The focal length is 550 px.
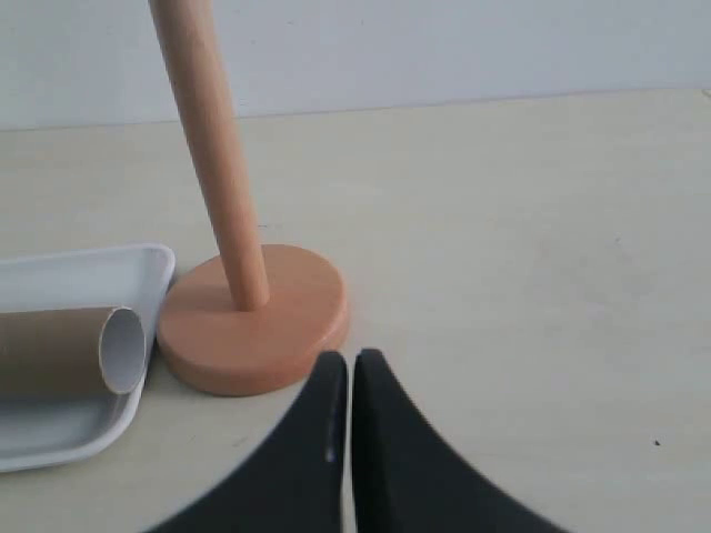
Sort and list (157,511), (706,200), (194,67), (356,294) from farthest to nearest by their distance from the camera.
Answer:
(706,200), (356,294), (157,511), (194,67)

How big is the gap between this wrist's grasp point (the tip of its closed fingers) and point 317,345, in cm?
21.5

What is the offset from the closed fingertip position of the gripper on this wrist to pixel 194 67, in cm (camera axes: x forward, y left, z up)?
(13.3, 7.2, 11.3)

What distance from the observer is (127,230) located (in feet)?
1.609

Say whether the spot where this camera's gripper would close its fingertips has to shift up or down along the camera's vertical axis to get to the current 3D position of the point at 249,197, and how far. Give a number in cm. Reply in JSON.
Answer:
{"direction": "up", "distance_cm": 5.9}

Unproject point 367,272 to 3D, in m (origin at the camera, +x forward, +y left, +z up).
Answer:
(0.416, -0.010, -0.022)

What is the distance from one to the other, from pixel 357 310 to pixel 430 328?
0.053 metres

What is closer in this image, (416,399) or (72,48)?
(416,399)

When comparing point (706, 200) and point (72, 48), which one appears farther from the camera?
point (72, 48)

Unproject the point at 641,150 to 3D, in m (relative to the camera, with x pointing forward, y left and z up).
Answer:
(0.526, -0.274, 0.089)

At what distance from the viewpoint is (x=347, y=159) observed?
1.858 ft

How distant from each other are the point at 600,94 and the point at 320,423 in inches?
25.74

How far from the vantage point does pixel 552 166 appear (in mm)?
517

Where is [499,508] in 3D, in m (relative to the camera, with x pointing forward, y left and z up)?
(0.065, -0.017, -0.031)

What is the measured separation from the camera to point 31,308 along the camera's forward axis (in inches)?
16.14

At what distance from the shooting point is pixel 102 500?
0.286 meters

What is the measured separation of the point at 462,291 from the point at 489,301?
2.0 centimetres

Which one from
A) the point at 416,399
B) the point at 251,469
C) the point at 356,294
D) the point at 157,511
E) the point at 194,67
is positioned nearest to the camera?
the point at 251,469

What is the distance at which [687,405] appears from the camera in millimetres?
300

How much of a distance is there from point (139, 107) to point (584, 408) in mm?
597

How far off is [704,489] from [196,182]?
0.471 metres

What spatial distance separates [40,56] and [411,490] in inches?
28.46

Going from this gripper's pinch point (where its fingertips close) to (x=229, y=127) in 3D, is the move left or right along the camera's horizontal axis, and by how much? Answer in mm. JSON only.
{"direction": "left", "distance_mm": 63}

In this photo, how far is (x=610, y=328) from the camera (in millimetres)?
349

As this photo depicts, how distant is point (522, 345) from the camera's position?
344 millimetres

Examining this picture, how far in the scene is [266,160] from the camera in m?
0.580

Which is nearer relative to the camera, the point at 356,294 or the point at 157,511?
the point at 157,511
